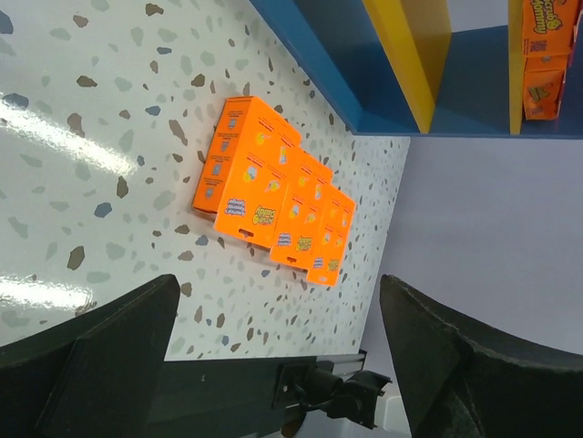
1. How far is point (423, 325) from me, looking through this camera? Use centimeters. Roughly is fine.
10 cm
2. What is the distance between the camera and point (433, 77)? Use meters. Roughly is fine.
0.57 m
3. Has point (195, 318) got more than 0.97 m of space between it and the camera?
no
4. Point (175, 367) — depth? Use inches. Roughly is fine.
16 in
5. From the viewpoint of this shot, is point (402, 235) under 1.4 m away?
yes
